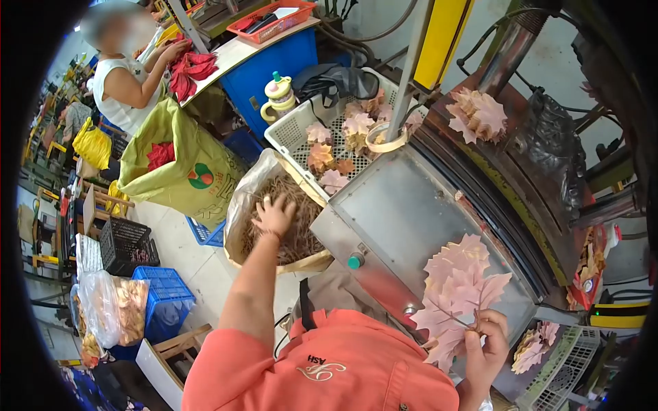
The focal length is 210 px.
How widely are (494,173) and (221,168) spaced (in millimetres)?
841

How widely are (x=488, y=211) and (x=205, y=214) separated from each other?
97.7cm

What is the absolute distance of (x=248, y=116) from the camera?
782mm

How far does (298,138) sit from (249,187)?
303 millimetres

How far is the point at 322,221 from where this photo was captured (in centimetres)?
39.6

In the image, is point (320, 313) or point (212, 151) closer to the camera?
point (320, 313)

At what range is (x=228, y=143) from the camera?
3.729 feet

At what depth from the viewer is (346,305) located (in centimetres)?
39.8

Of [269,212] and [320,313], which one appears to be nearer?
[320,313]

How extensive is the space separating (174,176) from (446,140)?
72.9 centimetres

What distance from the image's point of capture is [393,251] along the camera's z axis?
0.361 meters

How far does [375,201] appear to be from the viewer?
1.264 ft

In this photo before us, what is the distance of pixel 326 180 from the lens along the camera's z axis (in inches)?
26.27

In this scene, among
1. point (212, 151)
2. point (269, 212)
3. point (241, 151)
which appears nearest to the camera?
point (269, 212)

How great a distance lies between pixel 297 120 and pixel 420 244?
57.1 cm

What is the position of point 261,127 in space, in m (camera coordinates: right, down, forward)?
(-0.353, -0.367, 0.840)

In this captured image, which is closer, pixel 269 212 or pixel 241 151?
pixel 269 212

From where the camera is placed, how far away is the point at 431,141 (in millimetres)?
354

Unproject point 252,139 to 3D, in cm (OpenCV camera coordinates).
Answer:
(-46.3, -37.0, 98.8)

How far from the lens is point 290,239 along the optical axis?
21.24 inches

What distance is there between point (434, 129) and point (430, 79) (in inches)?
6.35

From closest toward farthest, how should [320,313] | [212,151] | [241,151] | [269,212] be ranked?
[320,313], [269,212], [212,151], [241,151]

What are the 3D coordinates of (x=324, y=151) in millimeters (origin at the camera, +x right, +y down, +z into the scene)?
(-57, -199, 693)
